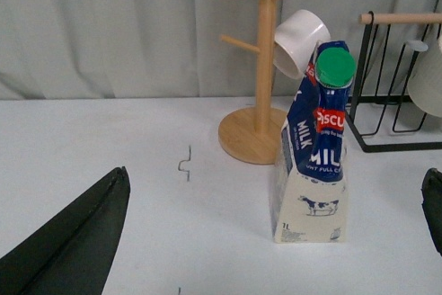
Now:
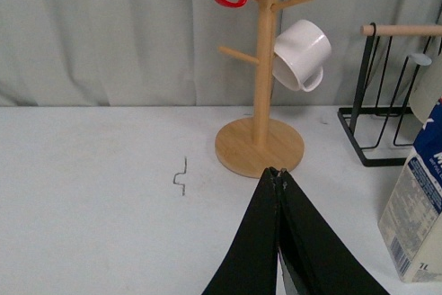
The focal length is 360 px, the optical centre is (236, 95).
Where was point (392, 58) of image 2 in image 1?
[390, 45]
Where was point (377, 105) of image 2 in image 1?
[377, 94]
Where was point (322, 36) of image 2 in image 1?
[321, 25]
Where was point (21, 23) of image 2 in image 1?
[28, 17]
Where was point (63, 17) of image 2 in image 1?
[69, 11]
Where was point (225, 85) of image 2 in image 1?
[227, 76]
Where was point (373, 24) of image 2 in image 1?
[371, 13]
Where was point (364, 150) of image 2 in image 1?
[364, 137]
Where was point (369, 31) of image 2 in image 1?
[367, 20]
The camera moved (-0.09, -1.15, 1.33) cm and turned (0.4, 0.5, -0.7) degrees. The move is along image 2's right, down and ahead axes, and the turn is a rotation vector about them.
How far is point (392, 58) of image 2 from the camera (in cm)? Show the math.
Match in image 1: (390, 45)
Lens distortion: small
With the camera's turn undone = (390, 45) rotated by (-0.4, -0.5, 0.7) degrees = (387, 50)
Disparity in y = 50 - 58 = -8 px, too small to triangulate
Depth ≈ 53.3 cm
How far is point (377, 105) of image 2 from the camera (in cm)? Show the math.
Match in image 1: (377, 94)
Lens distortion: small
With the camera's turn undone = (377, 94) rotated by (-0.4, -0.5, 0.7) degrees = (373, 98)
Disparity in y = 98 - 105 = -7 px, too small to triangulate
Depth ≈ 59.0 cm
